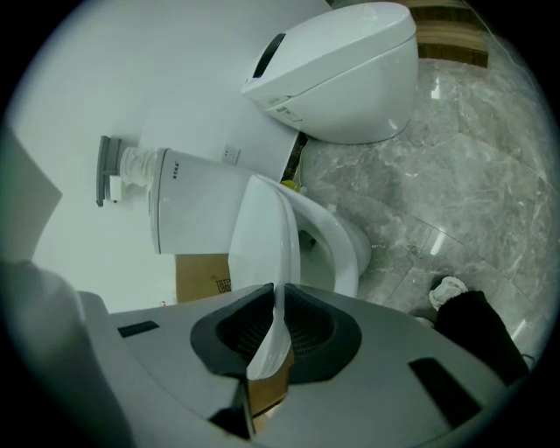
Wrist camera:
Could you work out the distance between the surface at <221, 212> and the surface at <203, 149>?
A) 36.1 centimeters
B) 56.7 centimeters
=> A)
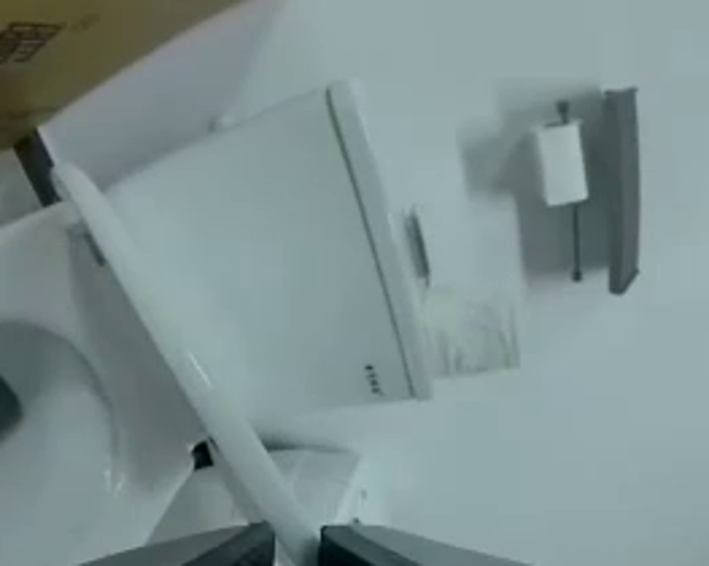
Could you work out the distance between the surface at <599, 55> and the surface at <125, 225>?
A) 34.3 centimeters
B) 65.9 centimeters
=> B)
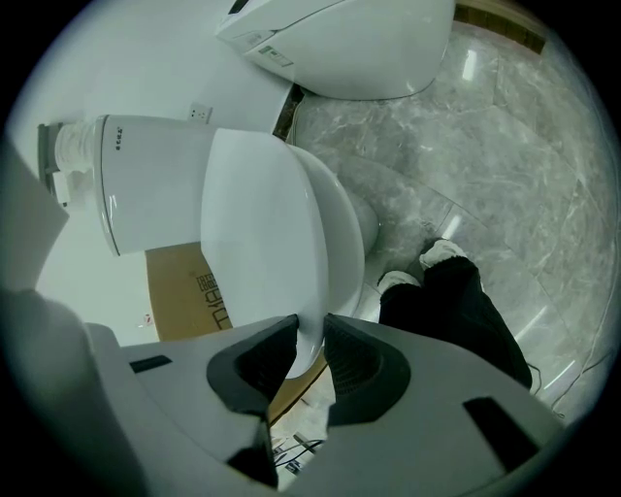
Could you work out the distance between the surface at <203, 176> and the surface at <407, 134>?
A) 62.8 centimeters
B) 118.6 centimeters
C) 223.8 centimeters
=> A)
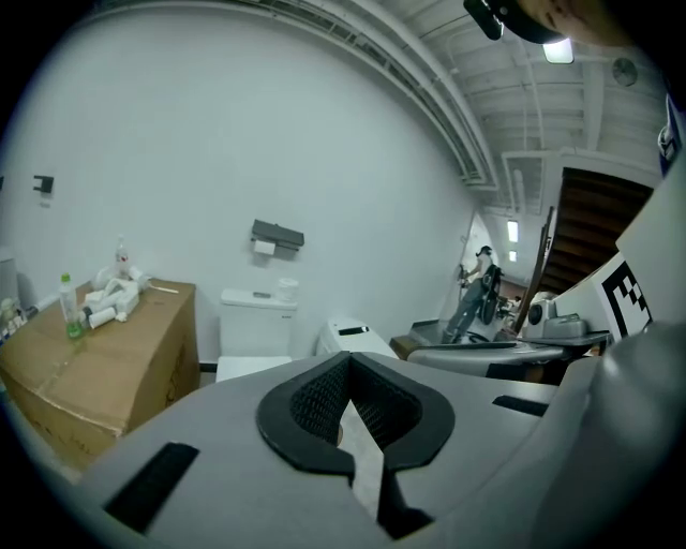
Could you work out the distance between the surface at <215, 205> and the surface at <327, 364>?
A) 140.9 centimeters
B) 43.7 centimeters
C) 64.5 centimeters
D) 95.3 centimeters
=> D)
